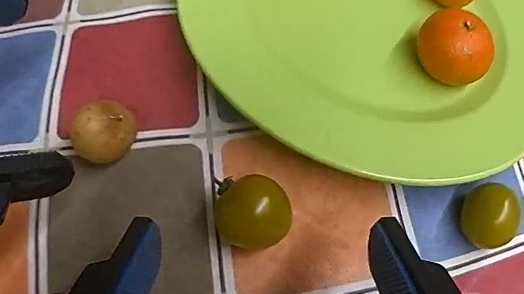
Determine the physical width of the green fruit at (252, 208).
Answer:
about 27 mm
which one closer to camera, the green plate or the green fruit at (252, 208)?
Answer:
the green fruit
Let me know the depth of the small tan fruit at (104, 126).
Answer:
about 150 mm
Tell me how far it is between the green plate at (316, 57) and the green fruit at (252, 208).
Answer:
about 88 mm
